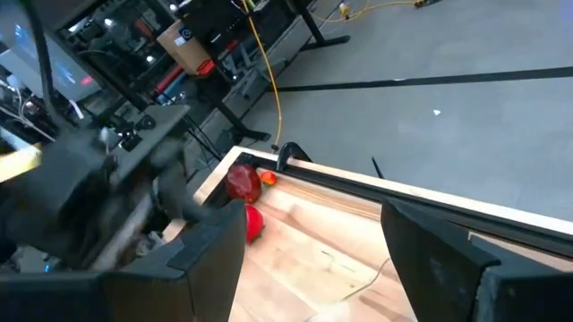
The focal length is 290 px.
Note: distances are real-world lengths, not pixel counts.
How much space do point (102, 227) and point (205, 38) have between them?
215.1 centimetres

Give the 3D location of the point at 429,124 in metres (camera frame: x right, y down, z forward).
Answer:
(0.797, -0.221, 1.675)

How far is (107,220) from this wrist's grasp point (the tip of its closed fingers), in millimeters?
183

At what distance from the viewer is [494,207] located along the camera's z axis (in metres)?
0.352

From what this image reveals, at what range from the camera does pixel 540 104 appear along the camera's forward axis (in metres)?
1.371

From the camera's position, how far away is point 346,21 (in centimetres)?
334.3

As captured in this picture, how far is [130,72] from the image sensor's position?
3.258m

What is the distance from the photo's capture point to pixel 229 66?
3.205m

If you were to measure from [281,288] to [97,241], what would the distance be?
1.031 ft

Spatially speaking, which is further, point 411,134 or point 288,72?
point 288,72

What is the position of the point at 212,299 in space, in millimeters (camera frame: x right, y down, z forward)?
(-20, 34, 72)

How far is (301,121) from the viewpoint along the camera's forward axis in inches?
98.24

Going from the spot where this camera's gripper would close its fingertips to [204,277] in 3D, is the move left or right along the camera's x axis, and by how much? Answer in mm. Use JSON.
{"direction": "left", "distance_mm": 30}

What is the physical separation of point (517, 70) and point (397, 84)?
69.4 centimetres

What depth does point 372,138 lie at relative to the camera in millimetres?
1860

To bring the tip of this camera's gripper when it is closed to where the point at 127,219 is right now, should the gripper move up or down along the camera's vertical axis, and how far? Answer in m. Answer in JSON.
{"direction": "down", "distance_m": 0.026}

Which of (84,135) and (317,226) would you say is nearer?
(84,135)

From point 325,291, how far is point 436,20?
261.3 centimetres

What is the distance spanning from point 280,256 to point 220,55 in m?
2.007

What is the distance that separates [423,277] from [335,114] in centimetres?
224.8

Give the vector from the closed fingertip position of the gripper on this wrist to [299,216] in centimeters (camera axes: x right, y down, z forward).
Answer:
(0.4, 8.0, 43.3)

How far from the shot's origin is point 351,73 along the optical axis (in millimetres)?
2546

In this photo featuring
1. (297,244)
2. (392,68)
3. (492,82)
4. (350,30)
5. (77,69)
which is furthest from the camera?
(350,30)

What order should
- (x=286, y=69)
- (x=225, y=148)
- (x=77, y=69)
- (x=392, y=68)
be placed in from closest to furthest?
(x=77, y=69) → (x=392, y=68) → (x=225, y=148) → (x=286, y=69)

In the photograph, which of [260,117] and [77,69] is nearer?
[77,69]

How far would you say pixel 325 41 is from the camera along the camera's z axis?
326.9 centimetres

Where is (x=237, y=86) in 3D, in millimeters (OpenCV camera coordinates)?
(-619, -883, 3350)
